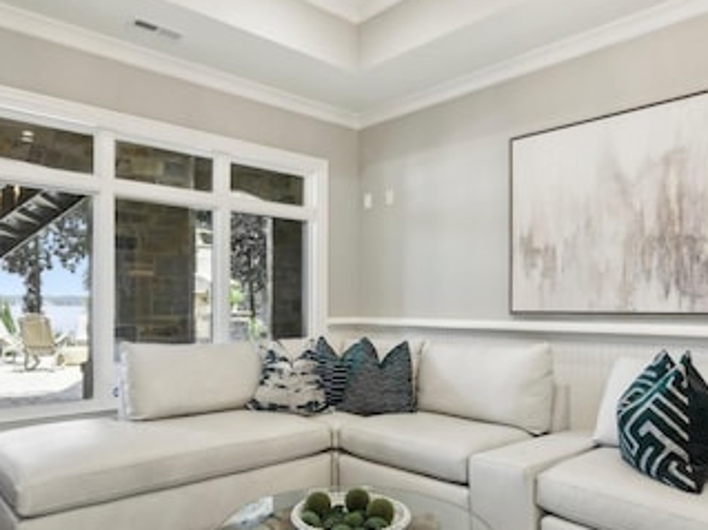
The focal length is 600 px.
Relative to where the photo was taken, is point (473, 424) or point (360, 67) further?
point (360, 67)

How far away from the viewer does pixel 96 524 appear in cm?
247

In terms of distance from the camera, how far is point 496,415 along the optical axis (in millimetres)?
3260

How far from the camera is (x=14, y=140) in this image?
137 inches

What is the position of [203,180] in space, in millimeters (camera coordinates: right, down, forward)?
(-1089, -592, 4340)

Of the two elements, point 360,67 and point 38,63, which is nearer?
point 38,63

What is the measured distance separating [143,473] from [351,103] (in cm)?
334

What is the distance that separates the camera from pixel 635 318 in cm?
346

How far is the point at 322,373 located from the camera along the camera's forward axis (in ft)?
12.3

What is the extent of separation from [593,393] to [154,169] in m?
3.16

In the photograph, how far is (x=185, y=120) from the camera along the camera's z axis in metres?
4.16

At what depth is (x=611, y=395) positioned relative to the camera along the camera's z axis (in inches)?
112

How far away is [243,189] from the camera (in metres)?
4.57

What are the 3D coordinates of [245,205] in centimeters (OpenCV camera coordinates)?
(-82, -44, 454)

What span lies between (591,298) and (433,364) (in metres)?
1.00

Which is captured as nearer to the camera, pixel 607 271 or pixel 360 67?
pixel 607 271

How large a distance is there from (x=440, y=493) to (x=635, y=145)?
2.21m

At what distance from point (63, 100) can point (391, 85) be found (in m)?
2.23

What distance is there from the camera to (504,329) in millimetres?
4074

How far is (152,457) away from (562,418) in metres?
2.14

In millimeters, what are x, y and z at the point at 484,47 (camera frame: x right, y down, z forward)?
(809, -1344, 3907)
